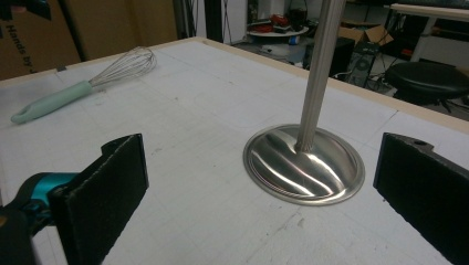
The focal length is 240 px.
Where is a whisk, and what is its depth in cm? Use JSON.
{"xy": [135, 63], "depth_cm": 59.9}
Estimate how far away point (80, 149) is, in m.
0.33
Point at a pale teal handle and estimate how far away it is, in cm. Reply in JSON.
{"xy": [58, 99], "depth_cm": 41.5}
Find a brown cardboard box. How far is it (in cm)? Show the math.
Location: (116, 24)
Edges: (71, 29), (175, 29)
Size in pixels = 175 − 71 = 104 px
Actual size ≈ 76.9 cm
Distance from the camera = focal length × actual size / size in pixels = 240 × 76.9 / 104 = 177.5 cm
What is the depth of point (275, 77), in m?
0.51
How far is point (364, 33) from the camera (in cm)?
221.2
